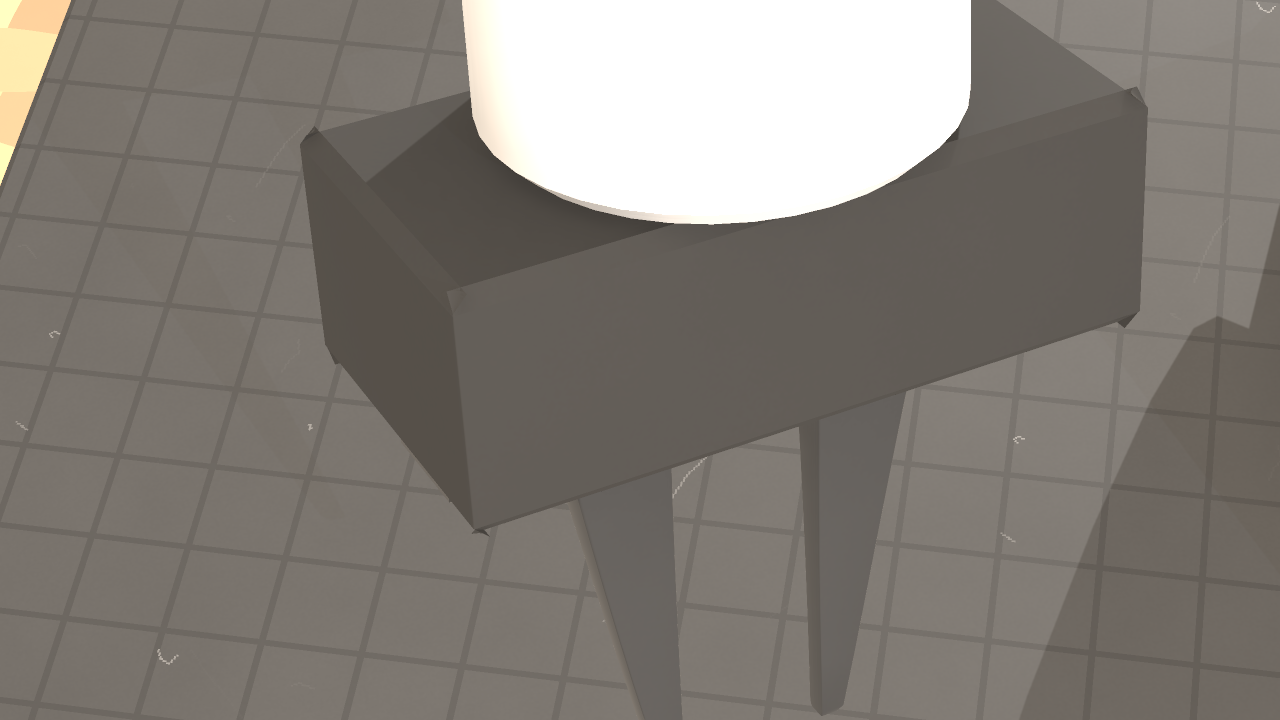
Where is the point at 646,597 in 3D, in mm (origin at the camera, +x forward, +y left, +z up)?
(454, -1, -35)

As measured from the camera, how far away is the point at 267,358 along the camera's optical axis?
0.639 meters

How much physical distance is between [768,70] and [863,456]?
9.4cm

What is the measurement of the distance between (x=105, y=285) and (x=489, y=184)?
0.262 meters

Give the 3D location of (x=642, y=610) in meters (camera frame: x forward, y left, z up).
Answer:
(0.455, 0.000, -0.037)

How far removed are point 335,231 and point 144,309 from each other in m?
0.235

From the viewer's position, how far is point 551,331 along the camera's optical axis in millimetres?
393

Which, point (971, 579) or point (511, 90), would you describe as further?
point (971, 579)

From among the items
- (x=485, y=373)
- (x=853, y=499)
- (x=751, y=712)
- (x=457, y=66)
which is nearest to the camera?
(x=485, y=373)

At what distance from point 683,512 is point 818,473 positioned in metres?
0.155

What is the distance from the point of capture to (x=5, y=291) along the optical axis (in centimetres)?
65.3

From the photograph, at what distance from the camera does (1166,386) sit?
62.6 centimetres

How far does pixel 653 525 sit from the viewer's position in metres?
0.447

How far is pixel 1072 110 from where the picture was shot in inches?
16.44

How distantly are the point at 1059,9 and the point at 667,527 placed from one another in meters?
0.278

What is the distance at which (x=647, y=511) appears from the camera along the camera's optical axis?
0.445 meters

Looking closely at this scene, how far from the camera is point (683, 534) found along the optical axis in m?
0.608

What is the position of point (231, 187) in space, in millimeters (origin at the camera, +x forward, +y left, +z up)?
(668, 88, 37)

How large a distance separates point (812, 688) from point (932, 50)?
0.127 metres

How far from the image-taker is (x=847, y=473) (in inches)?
18.11

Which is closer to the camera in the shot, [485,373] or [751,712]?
[485,373]

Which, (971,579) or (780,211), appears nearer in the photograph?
(780,211)

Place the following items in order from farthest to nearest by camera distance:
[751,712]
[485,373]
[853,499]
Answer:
[751,712]
[853,499]
[485,373]
